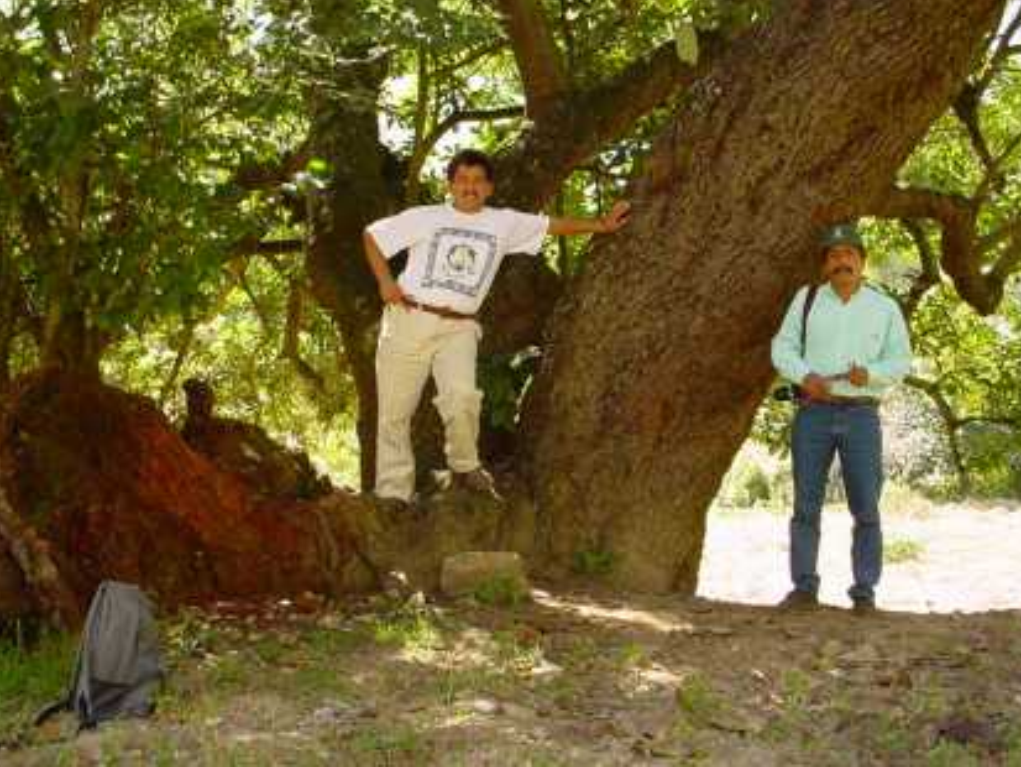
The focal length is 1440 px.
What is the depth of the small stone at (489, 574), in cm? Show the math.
Edges: (440, 575), (526, 572)
Physical size ≈ 35.8 cm
Size in the image = √((526 - 440)² + (575 - 572)²) = 86 px
Depth = focal length × physical size / size in the image = 1440 × 35.8 / 86 = 599.4 cm
